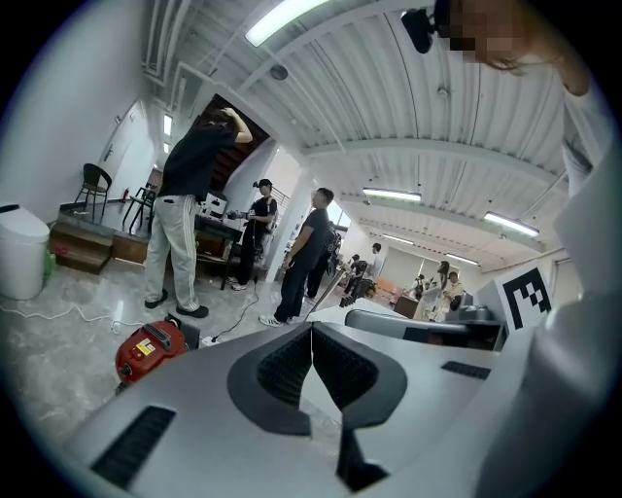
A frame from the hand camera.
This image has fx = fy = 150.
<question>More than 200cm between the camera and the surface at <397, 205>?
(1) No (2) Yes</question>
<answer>(2)</answer>
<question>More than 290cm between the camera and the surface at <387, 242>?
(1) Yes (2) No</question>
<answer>(1)</answer>
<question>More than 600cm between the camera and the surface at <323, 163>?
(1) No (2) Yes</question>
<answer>(1)</answer>
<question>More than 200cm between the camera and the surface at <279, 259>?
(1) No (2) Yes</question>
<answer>(2)</answer>
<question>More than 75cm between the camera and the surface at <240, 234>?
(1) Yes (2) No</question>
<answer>(1)</answer>
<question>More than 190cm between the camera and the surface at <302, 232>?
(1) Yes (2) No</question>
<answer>(2)</answer>
